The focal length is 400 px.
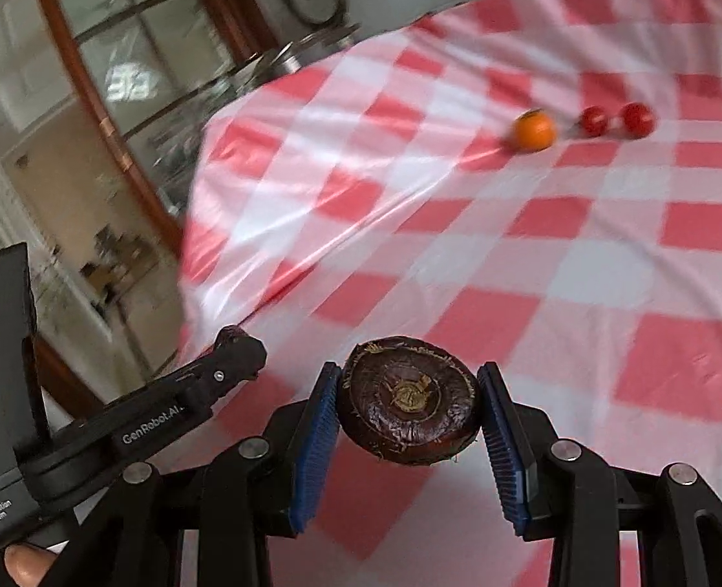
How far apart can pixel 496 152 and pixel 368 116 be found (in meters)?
0.140

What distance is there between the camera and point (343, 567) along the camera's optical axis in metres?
0.140

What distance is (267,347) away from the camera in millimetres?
306

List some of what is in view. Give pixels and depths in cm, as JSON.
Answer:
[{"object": "flatter dark fruit", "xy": [411, 406], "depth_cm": 10.3}]

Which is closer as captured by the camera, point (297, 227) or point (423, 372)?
point (423, 372)

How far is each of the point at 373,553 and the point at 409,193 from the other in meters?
0.327

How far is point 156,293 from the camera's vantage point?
314.2cm

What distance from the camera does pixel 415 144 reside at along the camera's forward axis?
0.383 m

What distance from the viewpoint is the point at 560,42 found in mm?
325

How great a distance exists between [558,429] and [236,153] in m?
0.345

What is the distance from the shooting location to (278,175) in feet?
1.203

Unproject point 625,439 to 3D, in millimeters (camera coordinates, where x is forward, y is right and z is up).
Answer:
(122, 100, -59)

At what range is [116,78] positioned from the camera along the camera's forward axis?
122.6 cm

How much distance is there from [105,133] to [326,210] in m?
1.380

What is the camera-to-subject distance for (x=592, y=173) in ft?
0.912

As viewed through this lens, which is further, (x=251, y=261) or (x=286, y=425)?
(x=251, y=261)

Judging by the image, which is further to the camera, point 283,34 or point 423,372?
point 283,34

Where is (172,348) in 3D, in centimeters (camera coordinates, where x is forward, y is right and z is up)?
(226.6, -116.8, -34.0)
